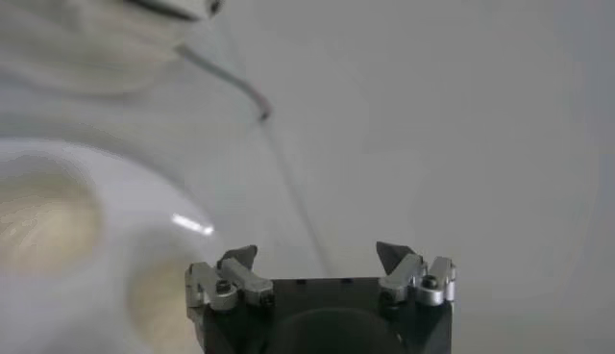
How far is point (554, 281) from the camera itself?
421 mm

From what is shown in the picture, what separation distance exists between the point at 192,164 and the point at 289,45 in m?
0.297

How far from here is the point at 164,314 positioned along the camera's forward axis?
31.7cm

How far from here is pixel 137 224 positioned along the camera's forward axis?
1.103ft

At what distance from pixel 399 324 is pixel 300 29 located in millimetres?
552

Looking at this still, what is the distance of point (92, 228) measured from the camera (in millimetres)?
302

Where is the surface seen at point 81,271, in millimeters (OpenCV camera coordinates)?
(-204, 79, 280)

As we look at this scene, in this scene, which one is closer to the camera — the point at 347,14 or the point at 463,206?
the point at 463,206

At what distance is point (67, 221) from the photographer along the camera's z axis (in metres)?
0.288

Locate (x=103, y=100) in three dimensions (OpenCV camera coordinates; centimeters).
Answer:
(-25.3, -10.1, 38.5)

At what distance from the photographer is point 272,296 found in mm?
152

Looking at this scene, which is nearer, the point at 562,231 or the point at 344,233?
the point at 562,231

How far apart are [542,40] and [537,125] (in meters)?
0.105

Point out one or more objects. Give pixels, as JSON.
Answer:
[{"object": "grey power cord", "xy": [232, 82]}]

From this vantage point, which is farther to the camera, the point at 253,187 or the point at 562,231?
the point at 253,187

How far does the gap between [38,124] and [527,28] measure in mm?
574

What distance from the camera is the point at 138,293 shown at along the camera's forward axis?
0.308 meters

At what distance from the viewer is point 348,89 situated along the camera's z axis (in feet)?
1.765
